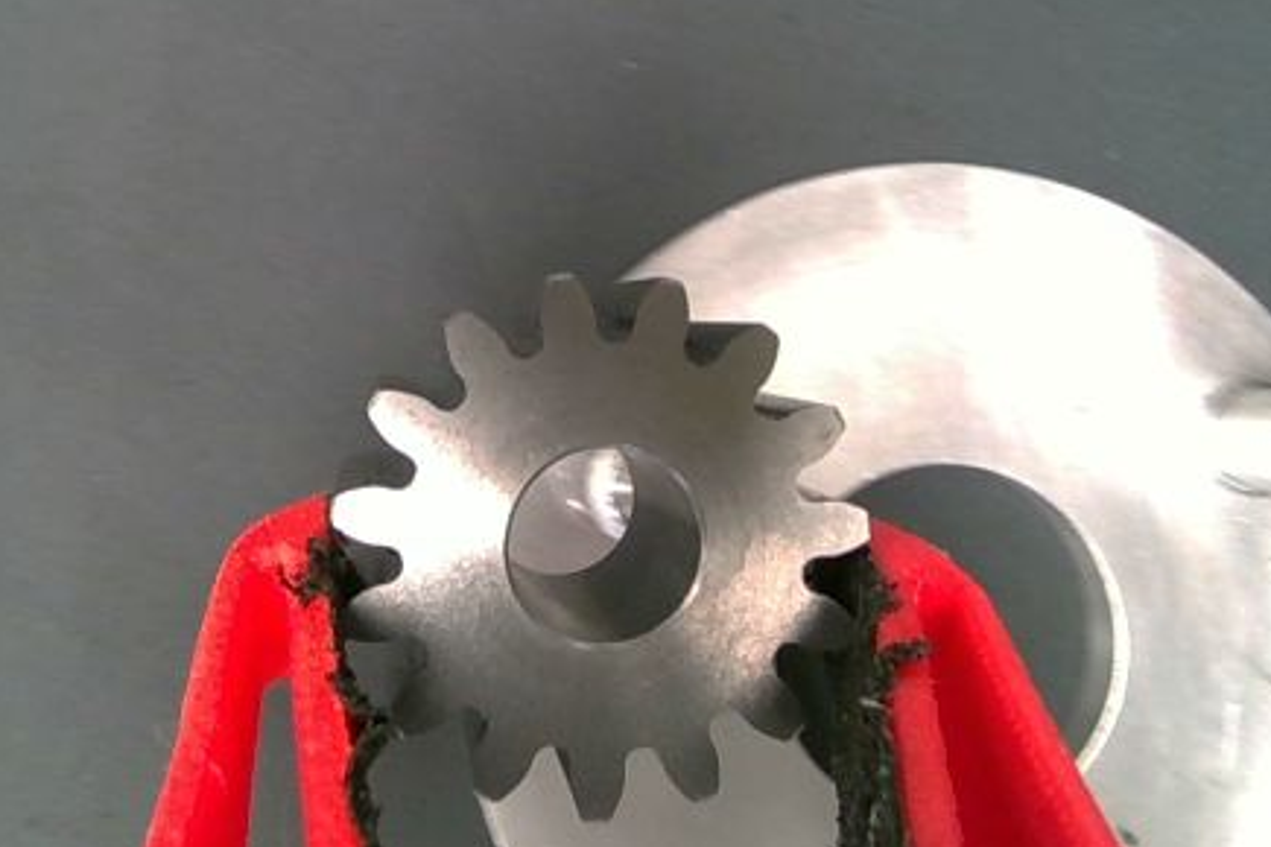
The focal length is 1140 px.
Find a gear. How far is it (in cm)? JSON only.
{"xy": [539, 652], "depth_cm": 8.4}
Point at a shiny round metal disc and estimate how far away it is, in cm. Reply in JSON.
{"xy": [997, 322], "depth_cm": 15.6}
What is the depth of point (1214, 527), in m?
0.157
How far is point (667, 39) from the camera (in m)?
0.168
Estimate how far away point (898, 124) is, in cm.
16.9
